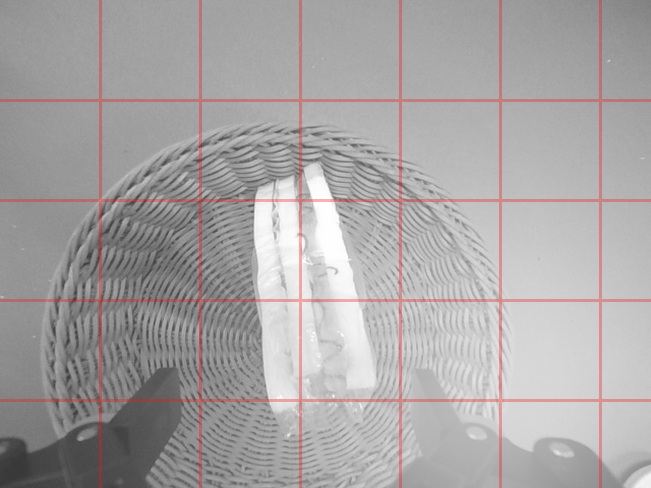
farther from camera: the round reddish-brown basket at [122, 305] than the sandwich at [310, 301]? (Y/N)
Y

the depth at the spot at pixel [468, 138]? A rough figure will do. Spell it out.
Two hundred ninety-six millimetres

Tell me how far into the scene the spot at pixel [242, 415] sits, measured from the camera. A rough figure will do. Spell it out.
Two hundred eighty-eight millimetres

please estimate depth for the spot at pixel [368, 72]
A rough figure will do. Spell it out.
Two hundred eighty-nine millimetres

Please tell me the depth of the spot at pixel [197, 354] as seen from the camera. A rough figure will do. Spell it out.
Two hundred eighty-three millimetres

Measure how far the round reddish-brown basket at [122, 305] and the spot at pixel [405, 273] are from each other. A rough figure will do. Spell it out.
Two hundred millimetres

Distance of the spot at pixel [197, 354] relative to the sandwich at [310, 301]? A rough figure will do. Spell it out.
One hundred thirty-four millimetres

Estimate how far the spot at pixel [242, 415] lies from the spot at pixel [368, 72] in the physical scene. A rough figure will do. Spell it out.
Two hundred sixty-eight millimetres

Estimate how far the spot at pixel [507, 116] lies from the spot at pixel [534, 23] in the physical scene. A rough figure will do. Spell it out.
Seventy-one millimetres

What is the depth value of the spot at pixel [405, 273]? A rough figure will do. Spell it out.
Two hundred eighty-five millimetres

